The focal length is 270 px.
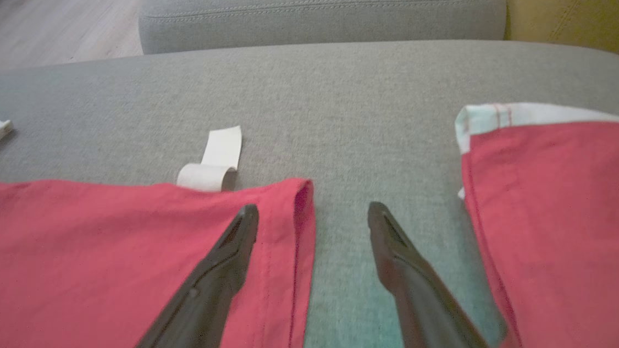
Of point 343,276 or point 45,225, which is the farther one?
point 45,225

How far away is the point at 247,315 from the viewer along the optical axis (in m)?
0.12

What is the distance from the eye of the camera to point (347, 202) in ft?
0.50

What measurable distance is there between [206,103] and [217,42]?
230 mm

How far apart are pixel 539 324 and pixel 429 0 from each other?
0.37 m

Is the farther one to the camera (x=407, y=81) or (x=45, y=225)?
(x=407, y=81)

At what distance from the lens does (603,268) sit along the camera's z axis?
0.09 m

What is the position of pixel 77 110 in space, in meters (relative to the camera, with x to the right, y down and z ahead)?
(-0.198, -0.054, 0.228)

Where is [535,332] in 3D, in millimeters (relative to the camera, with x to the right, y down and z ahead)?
(72, 51, 81)

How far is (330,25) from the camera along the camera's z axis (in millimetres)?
361

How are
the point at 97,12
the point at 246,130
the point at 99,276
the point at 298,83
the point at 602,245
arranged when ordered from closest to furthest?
the point at 602,245, the point at 99,276, the point at 246,130, the point at 298,83, the point at 97,12

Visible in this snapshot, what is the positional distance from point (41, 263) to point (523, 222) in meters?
0.24

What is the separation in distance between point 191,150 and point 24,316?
129mm

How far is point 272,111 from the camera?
0.652ft

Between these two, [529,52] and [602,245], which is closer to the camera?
[602,245]

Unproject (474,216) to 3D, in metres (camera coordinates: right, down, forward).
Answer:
(0.073, 0.019, 0.118)

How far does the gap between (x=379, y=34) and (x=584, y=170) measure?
0.31 meters

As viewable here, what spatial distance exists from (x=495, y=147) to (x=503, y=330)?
0.08 m

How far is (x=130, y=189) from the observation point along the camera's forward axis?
15.8 centimetres

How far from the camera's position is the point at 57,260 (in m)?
0.15

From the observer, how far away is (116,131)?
204 millimetres

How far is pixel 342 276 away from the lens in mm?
132

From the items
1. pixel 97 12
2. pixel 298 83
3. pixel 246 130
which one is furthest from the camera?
pixel 97 12
